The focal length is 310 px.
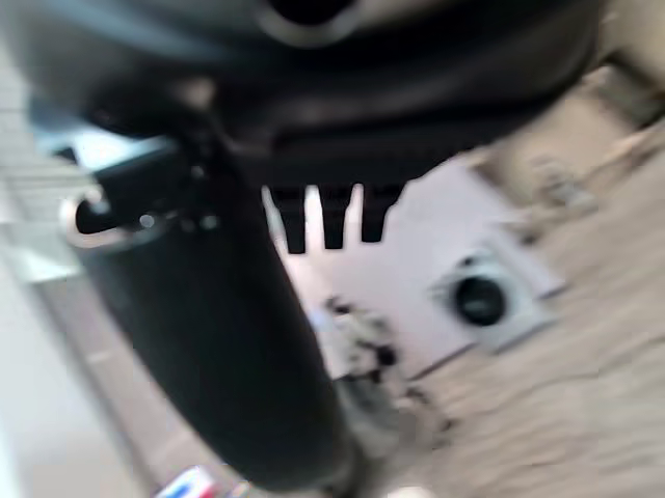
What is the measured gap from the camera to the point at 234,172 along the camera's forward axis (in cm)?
6.2

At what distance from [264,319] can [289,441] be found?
43 mm

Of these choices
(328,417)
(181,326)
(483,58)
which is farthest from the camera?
(328,417)

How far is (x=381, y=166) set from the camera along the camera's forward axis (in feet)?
0.22

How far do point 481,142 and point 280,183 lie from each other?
4.1 cm

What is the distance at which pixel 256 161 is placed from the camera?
6.1cm

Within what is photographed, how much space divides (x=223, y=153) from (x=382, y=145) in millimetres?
30

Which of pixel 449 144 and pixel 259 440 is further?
pixel 259 440

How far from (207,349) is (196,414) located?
0.053ft

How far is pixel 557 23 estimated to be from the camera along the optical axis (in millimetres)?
45

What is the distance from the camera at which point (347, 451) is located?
0.369 feet

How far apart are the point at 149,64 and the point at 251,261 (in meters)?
0.04

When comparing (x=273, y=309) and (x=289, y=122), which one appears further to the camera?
(x=273, y=309)

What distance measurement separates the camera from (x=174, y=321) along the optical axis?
6.6 cm

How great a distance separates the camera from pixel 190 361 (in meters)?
0.07

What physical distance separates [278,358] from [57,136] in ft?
0.20

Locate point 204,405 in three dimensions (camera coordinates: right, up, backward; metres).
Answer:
(-0.030, -0.034, -0.074)

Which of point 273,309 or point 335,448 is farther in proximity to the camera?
point 335,448

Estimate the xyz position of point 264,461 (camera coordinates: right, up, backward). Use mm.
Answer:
(-19, -58, -90)

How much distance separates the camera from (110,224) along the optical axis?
0.06 meters

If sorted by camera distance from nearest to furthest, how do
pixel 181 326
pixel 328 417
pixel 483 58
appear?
pixel 483 58 → pixel 181 326 → pixel 328 417

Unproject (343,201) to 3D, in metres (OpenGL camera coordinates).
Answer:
(0.004, 0.021, -0.116)

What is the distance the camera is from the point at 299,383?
0.263ft
